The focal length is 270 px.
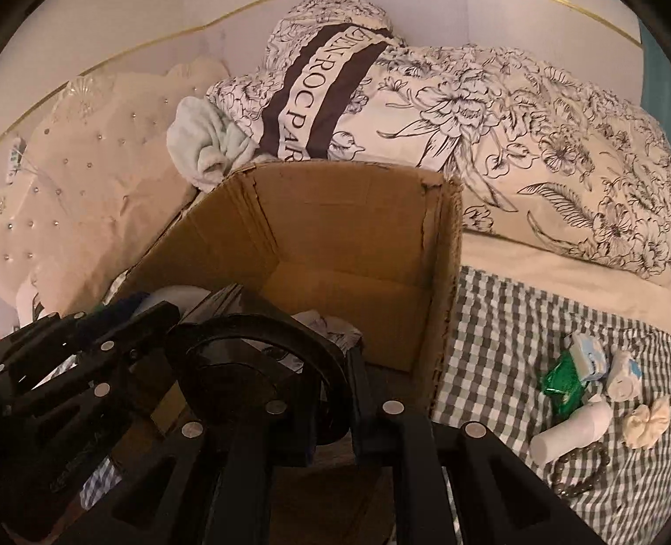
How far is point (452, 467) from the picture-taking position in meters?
0.058

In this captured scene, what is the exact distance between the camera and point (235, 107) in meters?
0.407

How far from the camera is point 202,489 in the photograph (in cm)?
4.6

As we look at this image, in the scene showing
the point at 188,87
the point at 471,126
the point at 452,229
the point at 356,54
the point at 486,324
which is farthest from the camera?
the point at 188,87

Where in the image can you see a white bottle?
(570, 433)

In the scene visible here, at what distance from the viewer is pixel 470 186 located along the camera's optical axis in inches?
12.00

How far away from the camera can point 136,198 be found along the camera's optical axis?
0.428m

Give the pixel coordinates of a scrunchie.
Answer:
(647, 422)

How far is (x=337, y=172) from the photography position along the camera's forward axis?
0.756 feet

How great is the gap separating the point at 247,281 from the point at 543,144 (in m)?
0.435

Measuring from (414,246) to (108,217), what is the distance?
1.777 ft

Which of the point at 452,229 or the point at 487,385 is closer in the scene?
the point at 452,229

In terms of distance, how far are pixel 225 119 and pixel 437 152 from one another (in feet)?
1.499

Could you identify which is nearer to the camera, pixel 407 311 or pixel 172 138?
pixel 407 311

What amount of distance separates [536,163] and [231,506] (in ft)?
1.342

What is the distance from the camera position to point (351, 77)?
31.6cm

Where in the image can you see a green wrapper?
(561, 376)

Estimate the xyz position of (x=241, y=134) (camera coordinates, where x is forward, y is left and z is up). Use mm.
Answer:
(474, 187, 281)

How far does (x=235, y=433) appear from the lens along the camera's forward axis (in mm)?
62

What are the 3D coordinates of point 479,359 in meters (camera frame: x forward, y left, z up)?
(0.238, -0.146, -0.087)
